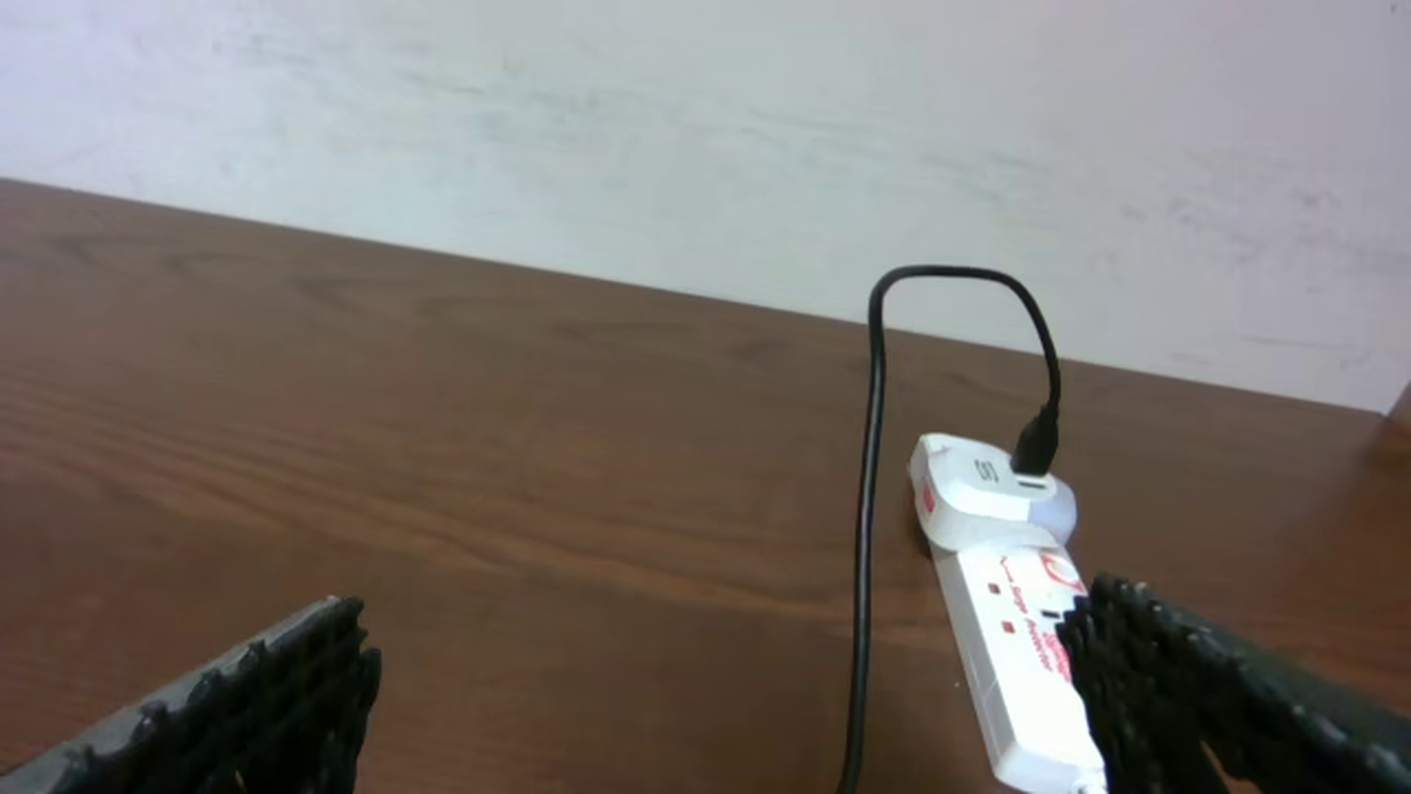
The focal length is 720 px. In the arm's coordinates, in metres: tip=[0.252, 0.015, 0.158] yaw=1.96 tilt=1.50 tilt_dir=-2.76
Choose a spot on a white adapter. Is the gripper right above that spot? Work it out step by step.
White adapter: at (997, 517)
Where the gripper would land: below the image
Gap right in the image: about 0.150 m
Gap up in the image: about 0.196 m
Image right, in the arm's axes = (cos(yaw), sin(yaw)) = (cos(1.96), sin(1.96)) = (-0.379, 0.925)
Image up, in the arm's axes = (-sin(yaw), cos(yaw)) = (-0.925, -0.379)
Move = gap right * image right + gap up * image up = 0.150 * (-0.379, 0.925) + 0.196 * (-0.925, -0.379) = (-0.238, 0.064) m
New position = tip + move = (0.252, 0.015) + (-0.238, 0.064) = (0.014, 0.079) m
Distance to move = sqrt((-0.238)^2 + 0.064^2) = 0.246 m
Lined up (within 0.02 m)? 0.246 >= 0.02, so no
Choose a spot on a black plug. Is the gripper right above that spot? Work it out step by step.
Black plug: at (1037, 448)
Where the gripper would land: below the image
Gap right in the image: about 0.173 m
Gap up in the image: about 0.223 m
Image right, in the arm's axes = (cos(yaw), sin(yaw)) = (cos(1.96), sin(1.96)) = (-0.379, 0.925)
Image up, in the arm's axes = (-sin(yaw), cos(yaw)) = (-0.925, -0.379)
Move = gap right * image right + gap up * image up = 0.173 * (-0.379, 0.925) + 0.223 * (-0.925, -0.379) = (-0.272, 0.076) m
New position = tip + move = (0.252, 0.015) + (-0.272, 0.076) = (-0.020, 0.091) m
Distance to move = sqrt((-0.272)^2 + 0.076^2) = 0.282 m
Lined up (within 0.02 m)? 0.282 >= 0.02, so no
